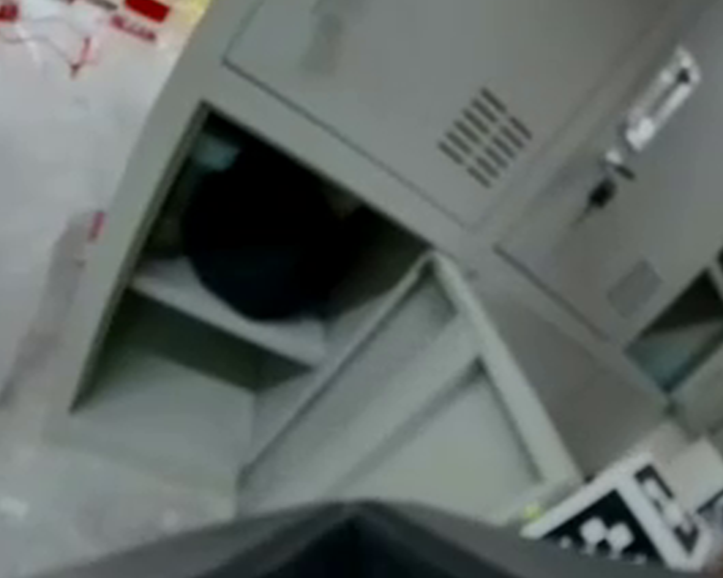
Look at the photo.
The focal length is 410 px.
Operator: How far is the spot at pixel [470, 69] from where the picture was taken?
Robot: 29.9 cm.
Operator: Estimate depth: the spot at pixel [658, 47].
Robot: 30.2 cm.
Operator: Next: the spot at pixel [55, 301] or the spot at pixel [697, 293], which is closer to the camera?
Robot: The spot at pixel [55, 301].
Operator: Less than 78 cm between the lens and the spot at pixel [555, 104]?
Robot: Yes.
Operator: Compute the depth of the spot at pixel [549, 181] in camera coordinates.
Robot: 36.4 cm.
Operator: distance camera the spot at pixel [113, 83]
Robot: 35.9 cm.
